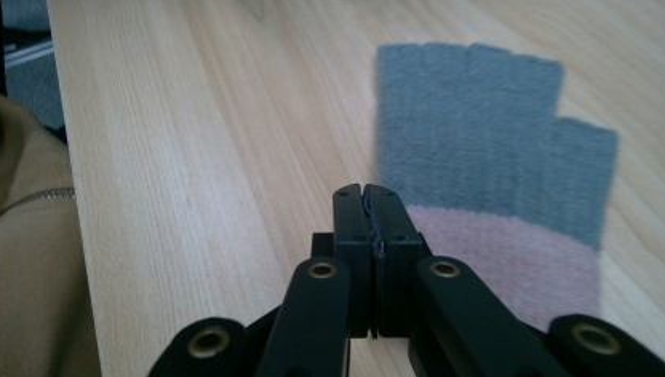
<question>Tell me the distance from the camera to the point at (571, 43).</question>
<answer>Maybe 18.9 cm.</answer>
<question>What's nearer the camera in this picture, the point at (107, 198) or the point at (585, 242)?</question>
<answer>The point at (585, 242), by the look of it.</answer>
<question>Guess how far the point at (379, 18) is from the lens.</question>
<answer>Maybe 20.6 cm.</answer>
